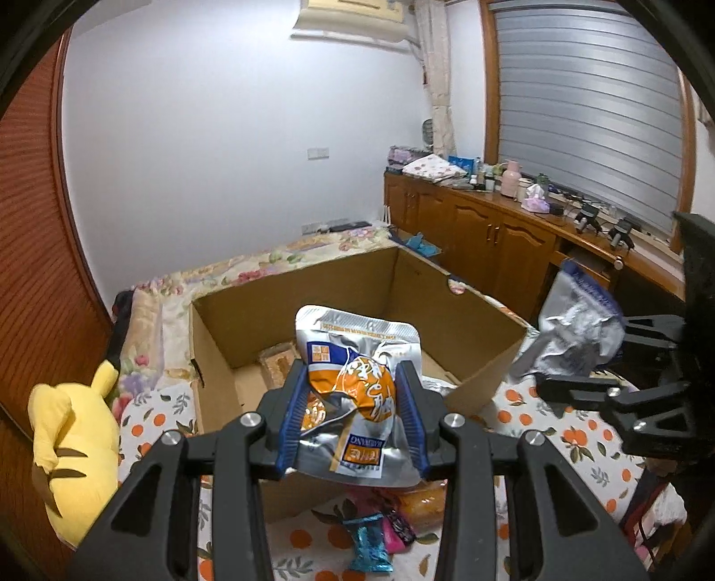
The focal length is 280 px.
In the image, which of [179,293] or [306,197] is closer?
[179,293]

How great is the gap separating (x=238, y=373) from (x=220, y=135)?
5.946 feet

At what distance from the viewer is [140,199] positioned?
1382mm

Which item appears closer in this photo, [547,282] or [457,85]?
[547,282]

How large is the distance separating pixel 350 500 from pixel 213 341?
249mm

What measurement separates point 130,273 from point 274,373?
204.7cm

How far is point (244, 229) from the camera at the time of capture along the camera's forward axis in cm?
191.4

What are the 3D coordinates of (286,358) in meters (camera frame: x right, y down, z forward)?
(-0.092, 0.084, 0.355)

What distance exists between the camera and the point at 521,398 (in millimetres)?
306

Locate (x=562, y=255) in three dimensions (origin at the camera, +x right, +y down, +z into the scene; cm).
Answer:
(101.0, -19.9, 104.4)

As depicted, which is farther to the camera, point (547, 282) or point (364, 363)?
point (547, 282)

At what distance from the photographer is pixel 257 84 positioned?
1388 millimetres

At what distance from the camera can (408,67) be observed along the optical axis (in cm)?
174.5

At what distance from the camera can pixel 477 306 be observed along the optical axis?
0.300 meters

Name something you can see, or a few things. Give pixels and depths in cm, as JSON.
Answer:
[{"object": "orange pouch", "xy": [358, 385], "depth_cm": 11.1}, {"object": "box", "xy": [465, 353], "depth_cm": 32.6}]

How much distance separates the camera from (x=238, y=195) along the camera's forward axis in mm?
1761

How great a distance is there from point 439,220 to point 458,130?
821 mm

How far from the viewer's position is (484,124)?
155.6 cm
